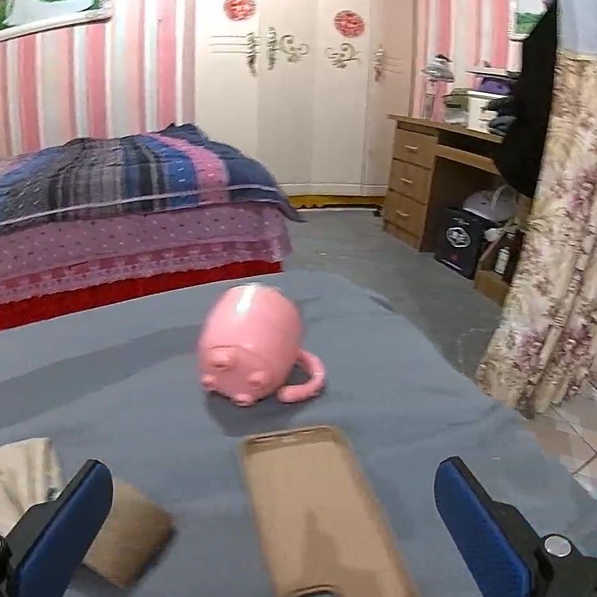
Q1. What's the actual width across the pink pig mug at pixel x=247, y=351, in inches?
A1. roughly 3.2 inches

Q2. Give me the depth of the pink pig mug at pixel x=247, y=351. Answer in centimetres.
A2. roughly 28.1 centimetres

